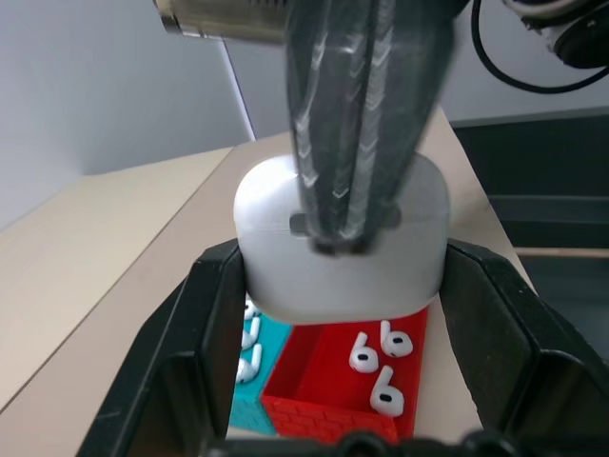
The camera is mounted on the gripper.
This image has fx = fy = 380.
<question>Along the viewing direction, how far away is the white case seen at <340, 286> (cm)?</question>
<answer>I'd say 8.8 cm.</answer>
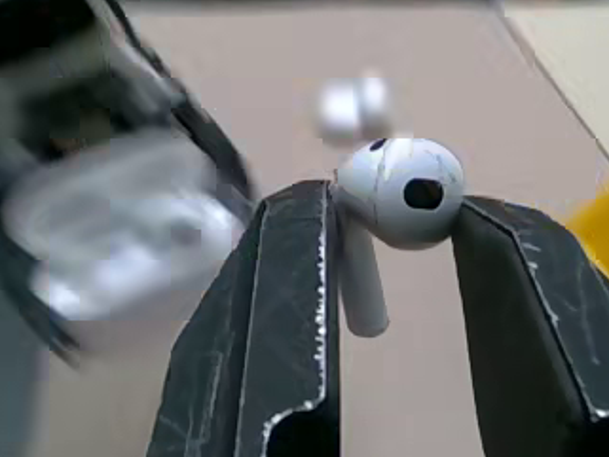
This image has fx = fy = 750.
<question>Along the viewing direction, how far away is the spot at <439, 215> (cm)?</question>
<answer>I'd say 9.2 cm.</answer>
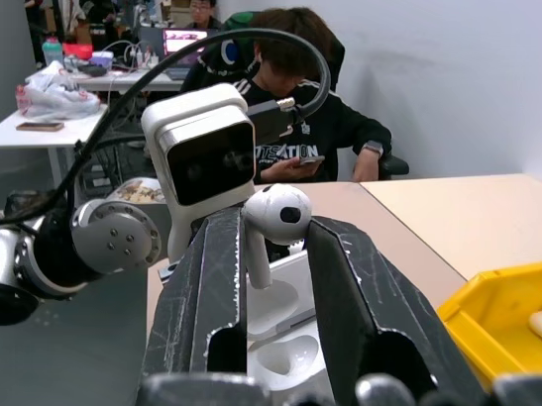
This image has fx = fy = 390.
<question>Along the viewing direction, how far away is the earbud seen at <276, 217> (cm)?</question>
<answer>I'd say 9.7 cm.</answer>
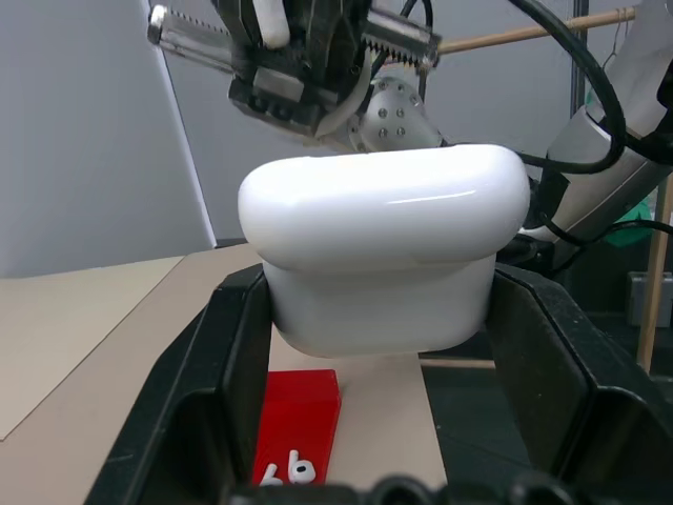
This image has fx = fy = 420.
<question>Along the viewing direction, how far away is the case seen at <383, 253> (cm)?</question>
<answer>I'd say 7.4 cm.</answer>
